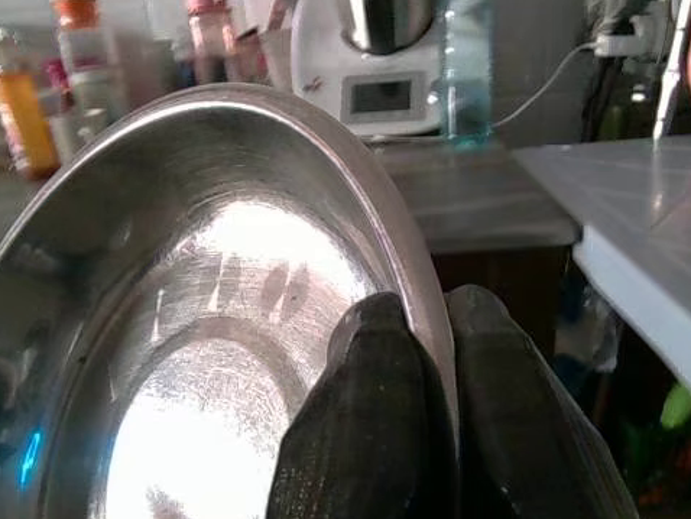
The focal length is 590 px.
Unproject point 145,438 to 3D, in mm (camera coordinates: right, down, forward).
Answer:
(-55, 50, 163)

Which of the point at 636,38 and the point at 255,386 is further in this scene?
the point at 636,38

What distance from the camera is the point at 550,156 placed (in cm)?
77.1

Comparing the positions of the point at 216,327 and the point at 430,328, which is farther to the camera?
the point at 216,327

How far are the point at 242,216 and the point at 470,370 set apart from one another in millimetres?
98

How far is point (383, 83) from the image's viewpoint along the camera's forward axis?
0.91 meters

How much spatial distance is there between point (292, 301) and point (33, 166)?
90.7cm

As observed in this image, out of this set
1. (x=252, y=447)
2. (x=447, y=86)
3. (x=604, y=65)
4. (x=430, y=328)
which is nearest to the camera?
(x=430, y=328)

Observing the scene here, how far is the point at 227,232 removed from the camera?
16.0 centimetres

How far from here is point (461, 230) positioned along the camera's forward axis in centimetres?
53.4

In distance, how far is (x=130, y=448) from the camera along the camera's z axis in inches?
6.52

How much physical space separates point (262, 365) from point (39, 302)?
79 millimetres

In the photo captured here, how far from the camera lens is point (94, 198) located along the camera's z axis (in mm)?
162

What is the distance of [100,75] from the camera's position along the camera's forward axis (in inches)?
39.01

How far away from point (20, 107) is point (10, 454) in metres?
0.85

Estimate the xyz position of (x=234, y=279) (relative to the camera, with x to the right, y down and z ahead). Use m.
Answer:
(-0.029, 0.005, 0.157)

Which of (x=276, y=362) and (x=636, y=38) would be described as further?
(x=636, y=38)

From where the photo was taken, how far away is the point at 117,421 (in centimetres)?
17.2

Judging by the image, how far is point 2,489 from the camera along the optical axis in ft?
0.55

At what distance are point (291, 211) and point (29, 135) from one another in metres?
0.90

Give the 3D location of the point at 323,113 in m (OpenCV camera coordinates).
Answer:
(-0.004, -0.028, 0.112)

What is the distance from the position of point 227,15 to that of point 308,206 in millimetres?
959

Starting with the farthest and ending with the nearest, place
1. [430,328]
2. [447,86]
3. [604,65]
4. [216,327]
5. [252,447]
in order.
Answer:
1. [604,65]
2. [447,86]
3. [216,327]
4. [252,447]
5. [430,328]
